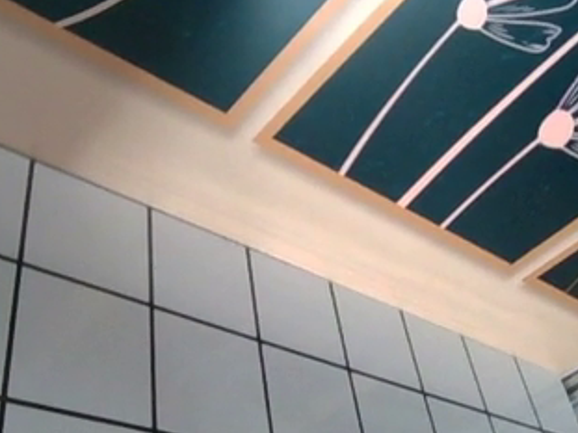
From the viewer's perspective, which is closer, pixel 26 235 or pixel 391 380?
pixel 26 235

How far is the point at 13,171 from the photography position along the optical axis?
0.528 meters

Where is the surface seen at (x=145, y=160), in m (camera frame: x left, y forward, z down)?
(0.109, 0.567, -0.042)

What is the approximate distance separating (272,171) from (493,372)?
387mm

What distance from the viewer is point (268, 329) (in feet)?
1.988

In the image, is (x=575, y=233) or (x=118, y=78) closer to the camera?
(x=118, y=78)

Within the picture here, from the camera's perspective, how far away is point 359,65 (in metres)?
0.530

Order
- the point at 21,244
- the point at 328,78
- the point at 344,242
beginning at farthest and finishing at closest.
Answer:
1. the point at 344,242
2. the point at 328,78
3. the point at 21,244

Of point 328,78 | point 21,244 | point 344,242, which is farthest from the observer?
point 344,242

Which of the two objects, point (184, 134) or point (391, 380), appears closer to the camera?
point (184, 134)

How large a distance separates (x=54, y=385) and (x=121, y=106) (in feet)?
0.655

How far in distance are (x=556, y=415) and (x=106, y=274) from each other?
0.584 m

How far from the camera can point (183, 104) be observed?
533mm

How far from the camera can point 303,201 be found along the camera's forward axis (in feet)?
2.042

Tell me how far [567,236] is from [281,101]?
0.341 m

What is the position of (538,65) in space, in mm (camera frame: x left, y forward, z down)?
(-186, 551, -112)

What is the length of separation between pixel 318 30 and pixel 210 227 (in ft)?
0.676

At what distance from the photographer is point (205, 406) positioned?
0.512 meters

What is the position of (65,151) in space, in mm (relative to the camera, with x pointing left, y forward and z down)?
(165, 548, -48)

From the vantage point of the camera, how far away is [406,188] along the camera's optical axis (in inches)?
24.75

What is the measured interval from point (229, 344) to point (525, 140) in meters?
0.293

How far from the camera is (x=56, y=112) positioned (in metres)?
0.522

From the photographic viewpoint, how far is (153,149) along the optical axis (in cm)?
55.8
